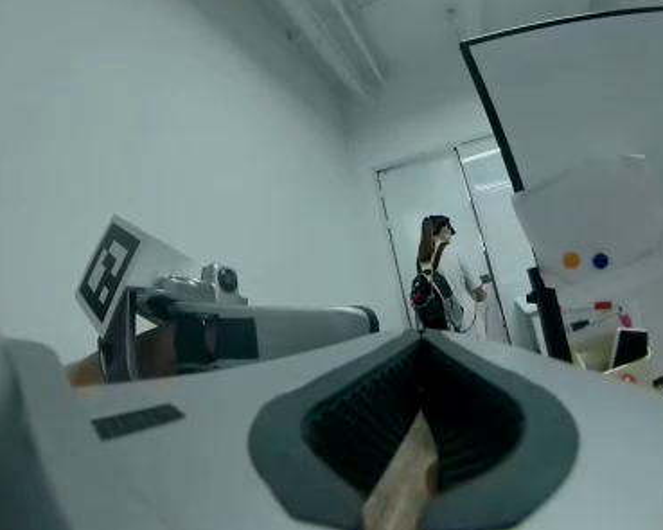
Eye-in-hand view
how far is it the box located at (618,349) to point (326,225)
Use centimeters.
Roughly 228.0cm.
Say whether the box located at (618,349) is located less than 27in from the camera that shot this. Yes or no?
yes
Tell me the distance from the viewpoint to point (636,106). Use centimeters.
The camera is 27.2cm from point (636,106).
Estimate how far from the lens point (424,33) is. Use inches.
Point (424,33) sits about 82.4in away.
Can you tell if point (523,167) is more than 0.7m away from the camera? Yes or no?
no
